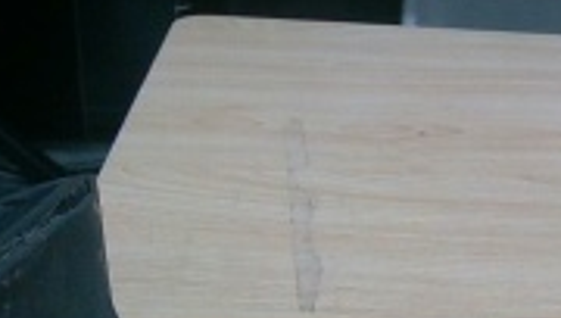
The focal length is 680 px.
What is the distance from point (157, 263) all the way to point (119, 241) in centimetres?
2.0

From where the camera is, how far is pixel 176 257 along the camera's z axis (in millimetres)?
247

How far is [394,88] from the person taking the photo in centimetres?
40.1

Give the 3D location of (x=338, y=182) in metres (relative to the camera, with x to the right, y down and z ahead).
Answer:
(0.026, 0.010, 0.296)

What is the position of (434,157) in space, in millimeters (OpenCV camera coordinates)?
(75, -1, 321)

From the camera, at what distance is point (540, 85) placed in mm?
411

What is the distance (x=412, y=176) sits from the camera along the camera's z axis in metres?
0.303

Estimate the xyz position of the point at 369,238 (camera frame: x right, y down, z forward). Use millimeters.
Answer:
(35, 31, 258)

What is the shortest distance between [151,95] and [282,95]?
0.232 ft

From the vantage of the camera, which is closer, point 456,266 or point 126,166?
point 456,266

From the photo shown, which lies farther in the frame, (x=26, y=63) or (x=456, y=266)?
(x=26, y=63)

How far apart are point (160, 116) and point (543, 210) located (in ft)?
0.635

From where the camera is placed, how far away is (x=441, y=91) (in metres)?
0.399

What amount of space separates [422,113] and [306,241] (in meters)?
0.141

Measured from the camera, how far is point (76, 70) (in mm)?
1415

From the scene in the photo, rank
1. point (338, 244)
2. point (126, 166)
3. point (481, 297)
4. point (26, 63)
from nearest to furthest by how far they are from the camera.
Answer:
1. point (481, 297)
2. point (338, 244)
3. point (126, 166)
4. point (26, 63)

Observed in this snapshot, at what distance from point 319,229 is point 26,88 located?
1.288 meters

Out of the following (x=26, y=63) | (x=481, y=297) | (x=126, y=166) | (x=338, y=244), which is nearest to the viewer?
(x=481, y=297)

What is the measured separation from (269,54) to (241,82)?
0.055 meters

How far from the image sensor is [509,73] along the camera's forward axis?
42.9 centimetres

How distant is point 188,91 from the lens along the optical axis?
38.7 cm

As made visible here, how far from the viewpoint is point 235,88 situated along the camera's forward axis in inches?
15.46

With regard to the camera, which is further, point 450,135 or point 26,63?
point 26,63
